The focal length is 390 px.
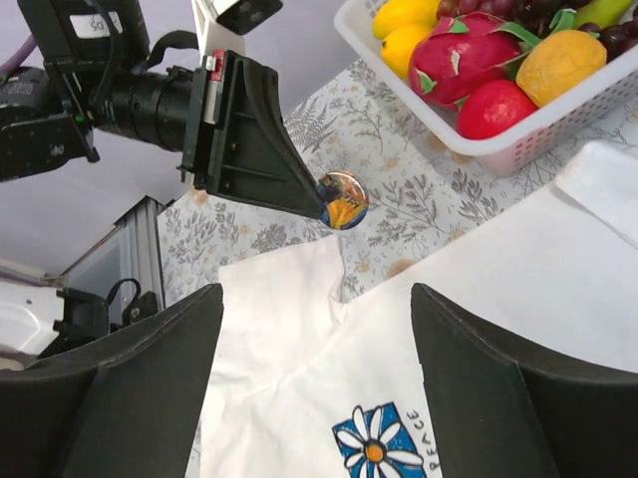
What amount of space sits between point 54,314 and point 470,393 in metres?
0.499

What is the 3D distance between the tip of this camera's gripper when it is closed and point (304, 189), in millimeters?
150

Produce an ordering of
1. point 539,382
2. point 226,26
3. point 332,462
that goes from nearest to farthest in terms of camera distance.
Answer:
point 539,382 → point 226,26 → point 332,462

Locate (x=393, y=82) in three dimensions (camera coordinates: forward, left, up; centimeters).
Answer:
(40.5, -7.7, 16.7)

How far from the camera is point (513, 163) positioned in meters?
0.381

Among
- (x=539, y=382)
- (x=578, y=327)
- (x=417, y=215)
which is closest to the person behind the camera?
(x=539, y=382)

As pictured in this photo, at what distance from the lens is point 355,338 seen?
0.412 meters

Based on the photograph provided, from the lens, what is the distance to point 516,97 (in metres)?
0.346

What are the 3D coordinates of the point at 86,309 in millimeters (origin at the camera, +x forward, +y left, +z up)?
(487, 292, -83)

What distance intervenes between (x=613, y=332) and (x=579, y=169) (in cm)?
13.9

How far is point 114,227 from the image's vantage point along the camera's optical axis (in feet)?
2.577

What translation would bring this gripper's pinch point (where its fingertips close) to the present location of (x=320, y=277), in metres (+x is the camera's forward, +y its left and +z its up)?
(0.320, -0.003, -0.021)

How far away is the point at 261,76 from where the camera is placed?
0.923 feet

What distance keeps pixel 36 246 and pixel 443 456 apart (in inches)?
34.27

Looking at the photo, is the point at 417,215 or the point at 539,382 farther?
the point at 417,215

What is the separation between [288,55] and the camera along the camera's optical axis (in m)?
0.648

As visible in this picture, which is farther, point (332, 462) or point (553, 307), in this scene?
point (332, 462)

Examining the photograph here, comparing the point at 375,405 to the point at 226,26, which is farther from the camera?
the point at 375,405

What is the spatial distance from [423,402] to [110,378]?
1.094ft

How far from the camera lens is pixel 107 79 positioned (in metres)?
0.279

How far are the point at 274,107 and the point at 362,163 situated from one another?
240 mm

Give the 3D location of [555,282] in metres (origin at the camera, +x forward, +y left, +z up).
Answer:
(0.342, -0.208, -0.034)

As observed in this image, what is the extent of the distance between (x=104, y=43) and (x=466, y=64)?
12.26 inches

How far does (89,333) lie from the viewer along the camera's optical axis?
472mm

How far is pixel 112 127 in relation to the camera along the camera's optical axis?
0.307 metres

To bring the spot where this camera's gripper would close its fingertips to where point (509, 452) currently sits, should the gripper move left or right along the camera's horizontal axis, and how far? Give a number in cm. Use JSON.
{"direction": "right", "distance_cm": 3.7}

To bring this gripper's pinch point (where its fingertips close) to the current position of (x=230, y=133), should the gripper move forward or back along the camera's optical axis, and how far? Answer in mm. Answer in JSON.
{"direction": "forward", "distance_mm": 130}
